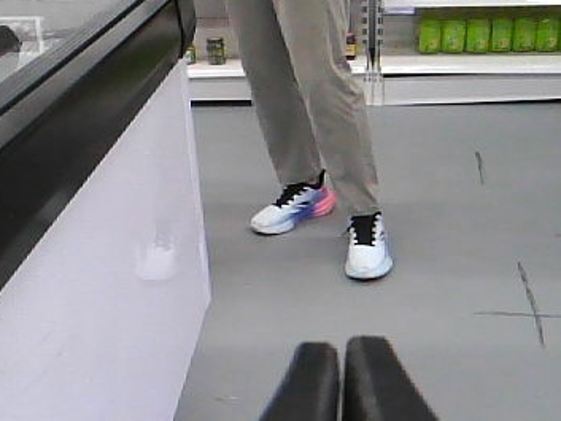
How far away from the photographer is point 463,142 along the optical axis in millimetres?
2758

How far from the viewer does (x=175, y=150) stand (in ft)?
3.467

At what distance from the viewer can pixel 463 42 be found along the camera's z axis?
10.616 ft

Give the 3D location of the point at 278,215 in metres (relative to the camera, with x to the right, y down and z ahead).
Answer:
(-0.005, 0.014, 2.192)

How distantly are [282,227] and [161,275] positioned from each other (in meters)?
1.228

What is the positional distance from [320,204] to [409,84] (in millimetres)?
1104

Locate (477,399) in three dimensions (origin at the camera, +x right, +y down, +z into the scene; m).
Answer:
(0.381, 0.367, 1.507)

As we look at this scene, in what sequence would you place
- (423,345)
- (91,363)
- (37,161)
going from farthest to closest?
(423,345) → (91,363) → (37,161)

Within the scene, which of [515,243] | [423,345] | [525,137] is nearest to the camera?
[423,345]

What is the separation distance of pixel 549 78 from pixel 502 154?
0.636 m

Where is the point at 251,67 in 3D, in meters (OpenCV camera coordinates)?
(-0.072, -0.360, 1.979)

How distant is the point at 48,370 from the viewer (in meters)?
0.612

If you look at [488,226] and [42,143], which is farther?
[488,226]

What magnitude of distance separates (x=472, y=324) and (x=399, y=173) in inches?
34.64

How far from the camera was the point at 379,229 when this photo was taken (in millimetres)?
1971

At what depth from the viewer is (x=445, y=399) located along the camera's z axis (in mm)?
1513

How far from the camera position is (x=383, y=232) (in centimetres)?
198.6

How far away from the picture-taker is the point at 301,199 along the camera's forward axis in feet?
7.299

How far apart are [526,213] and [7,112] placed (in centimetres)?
187.9

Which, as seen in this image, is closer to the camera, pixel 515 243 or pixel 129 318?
pixel 129 318

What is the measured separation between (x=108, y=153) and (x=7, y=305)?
0.847 ft

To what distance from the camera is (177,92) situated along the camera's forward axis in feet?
3.508

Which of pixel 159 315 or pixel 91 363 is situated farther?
pixel 159 315
